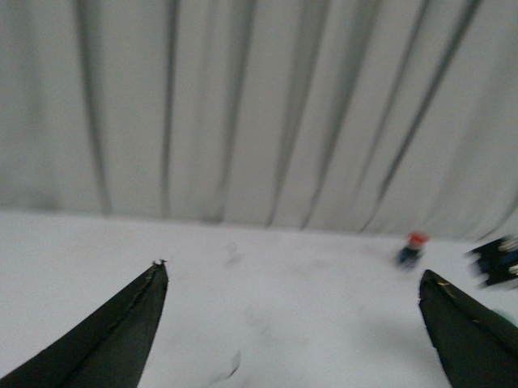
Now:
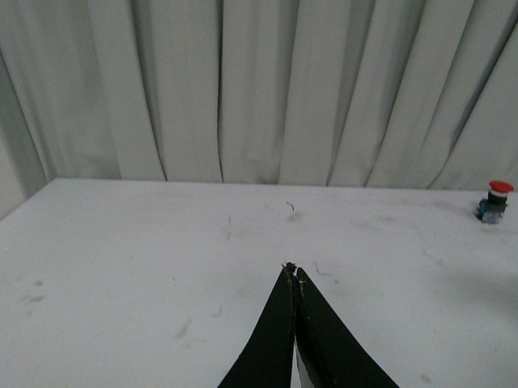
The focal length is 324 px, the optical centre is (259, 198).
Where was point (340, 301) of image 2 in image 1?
[267, 348]
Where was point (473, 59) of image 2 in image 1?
[397, 127]
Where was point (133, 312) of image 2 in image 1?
hidden
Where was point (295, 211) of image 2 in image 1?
[234, 254]
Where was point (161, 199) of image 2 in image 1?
[102, 234]
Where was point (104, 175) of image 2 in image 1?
[42, 205]
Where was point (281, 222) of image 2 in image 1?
[220, 264]
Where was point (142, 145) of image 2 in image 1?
[86, 178]
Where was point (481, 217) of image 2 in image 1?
[401, 264]
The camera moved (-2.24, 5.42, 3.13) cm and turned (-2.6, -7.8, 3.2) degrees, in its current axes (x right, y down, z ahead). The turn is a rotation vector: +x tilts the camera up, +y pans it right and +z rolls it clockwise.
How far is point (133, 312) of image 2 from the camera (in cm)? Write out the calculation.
In image 1: hidden, so can't triangulate
Depth by eye ≈ 40.4 cm
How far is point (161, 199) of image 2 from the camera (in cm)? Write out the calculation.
In image 1: (102, 234)
Lens distortion: small
Corrected for the turn = (102, 234) rotated by (2.6, 7.8, -3.2) degrees = (156, 225)
Shift in y = 225 - 199 = 26 px
Pixels from centre = 225 - 198 = 27 px
Depth = (focal length · move down - pixels from centre · move ahead) / shift = (324 · 5.42 - 27 · 3.13) / 26 = (1756.08 - 84.51) / 26 = 1671.57 / 26 = 64.3 cm
